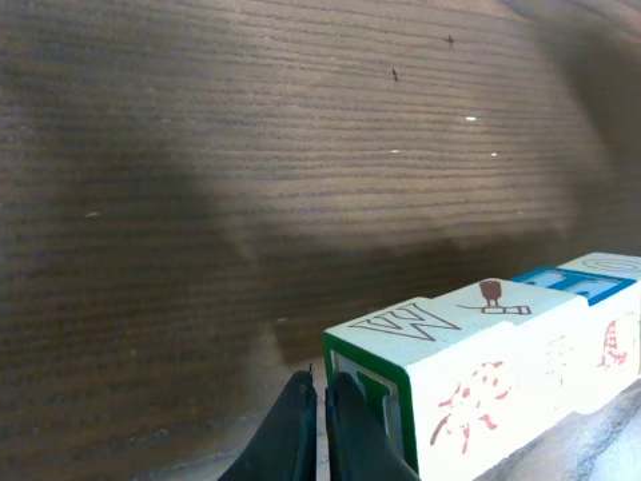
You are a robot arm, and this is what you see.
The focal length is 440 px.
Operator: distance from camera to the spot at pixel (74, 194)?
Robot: approximately 0.109 m
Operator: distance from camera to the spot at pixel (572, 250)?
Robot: approximately 0.187 m
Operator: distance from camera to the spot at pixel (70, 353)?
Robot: approximately 0.102 m
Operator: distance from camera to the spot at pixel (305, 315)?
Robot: approximately 0.129 m
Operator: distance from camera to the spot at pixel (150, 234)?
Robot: approximately 0.114 m
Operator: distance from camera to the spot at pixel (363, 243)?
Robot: approximately 0.142 m
